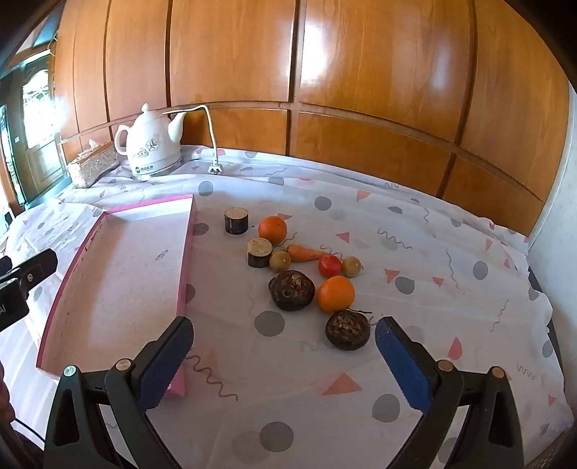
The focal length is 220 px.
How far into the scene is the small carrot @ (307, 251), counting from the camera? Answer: Roughly 286 mm from the viewpoint.
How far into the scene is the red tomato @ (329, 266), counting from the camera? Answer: Roughly 262 mm from the viewpoint.
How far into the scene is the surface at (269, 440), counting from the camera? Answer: Roughly 129 mm from the viewpoint.
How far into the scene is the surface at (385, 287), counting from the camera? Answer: Roughly 263 mm from the viewpoint.
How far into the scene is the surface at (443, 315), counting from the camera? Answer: Roughly 229 mm from the viewpoint.
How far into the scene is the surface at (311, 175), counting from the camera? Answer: Roughly 457 mm from the viewpoint.
